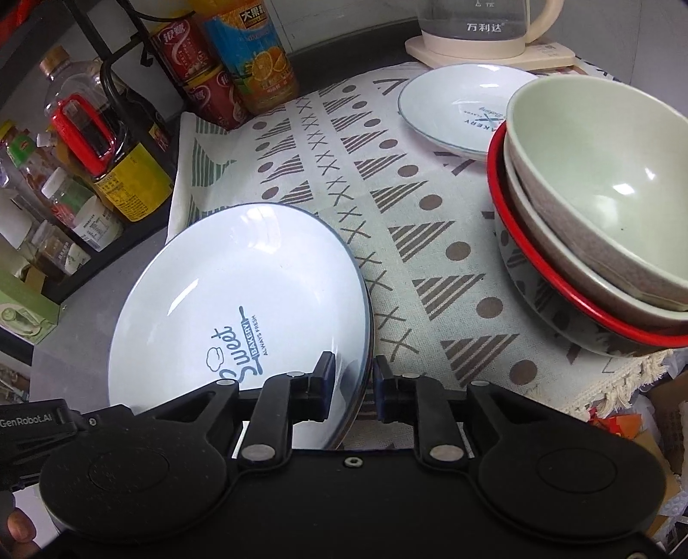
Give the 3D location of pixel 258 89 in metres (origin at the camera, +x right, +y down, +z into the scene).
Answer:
(-0.120, -0.244, 0.338)

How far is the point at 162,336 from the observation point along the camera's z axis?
19.4 cm

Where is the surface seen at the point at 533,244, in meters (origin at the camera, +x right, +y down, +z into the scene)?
(0.074, -0.016, 0.117)

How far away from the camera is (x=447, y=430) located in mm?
65

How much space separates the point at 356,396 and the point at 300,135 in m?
0.29

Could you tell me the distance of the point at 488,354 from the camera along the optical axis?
0.17m

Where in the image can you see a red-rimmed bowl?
(559, 301)

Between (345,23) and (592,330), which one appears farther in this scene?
(345,23)

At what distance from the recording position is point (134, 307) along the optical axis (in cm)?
19.0

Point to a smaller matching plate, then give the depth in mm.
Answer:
(452,107), 277 mm

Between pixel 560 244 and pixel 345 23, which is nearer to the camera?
pixel 560 244

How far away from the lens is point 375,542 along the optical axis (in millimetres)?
36

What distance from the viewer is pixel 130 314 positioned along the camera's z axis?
0.622 feet

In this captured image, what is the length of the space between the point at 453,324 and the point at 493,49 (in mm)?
324

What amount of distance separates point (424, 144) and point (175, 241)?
0.730ft

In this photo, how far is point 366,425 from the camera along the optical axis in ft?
0.54

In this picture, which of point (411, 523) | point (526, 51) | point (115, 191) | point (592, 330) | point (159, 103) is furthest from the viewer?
point (159, 103)

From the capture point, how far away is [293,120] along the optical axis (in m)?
0.34
